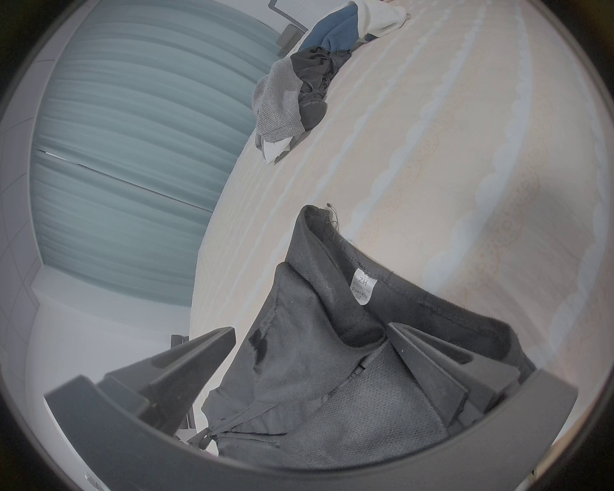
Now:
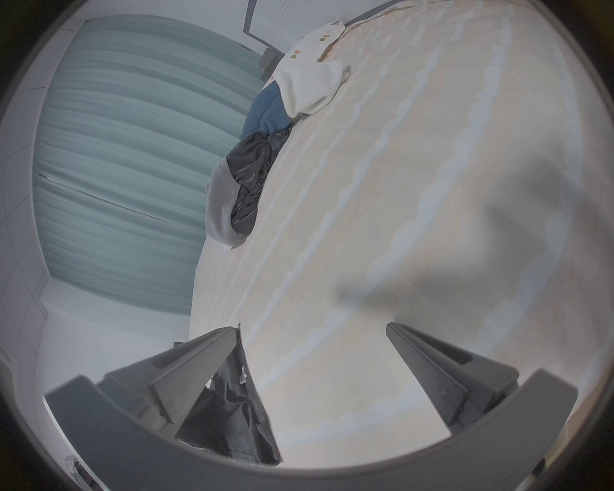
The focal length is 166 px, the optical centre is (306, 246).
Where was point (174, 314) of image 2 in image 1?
[173, 305]
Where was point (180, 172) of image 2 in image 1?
[189, 143]
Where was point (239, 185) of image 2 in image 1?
[302, 81]
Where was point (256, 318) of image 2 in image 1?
[386, 160]
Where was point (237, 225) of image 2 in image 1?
[305, 108]
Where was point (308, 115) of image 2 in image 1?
[375, 37]
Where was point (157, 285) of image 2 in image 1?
[156, 271]
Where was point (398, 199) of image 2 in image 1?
out of view
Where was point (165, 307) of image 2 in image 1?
[164, 297]
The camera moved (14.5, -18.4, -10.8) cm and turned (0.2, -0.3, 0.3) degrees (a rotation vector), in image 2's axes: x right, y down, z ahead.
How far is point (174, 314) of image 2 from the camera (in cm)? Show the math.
Same point in image 1: (173, 305)
Lens distortion: too large to triangulate
Estimated depth ≈ 205.6 cm
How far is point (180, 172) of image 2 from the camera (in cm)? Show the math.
Same point in image 1: (189, 143)
Lens distortion: too large to triangulate
Estimated depth ≈ 116.0 cm
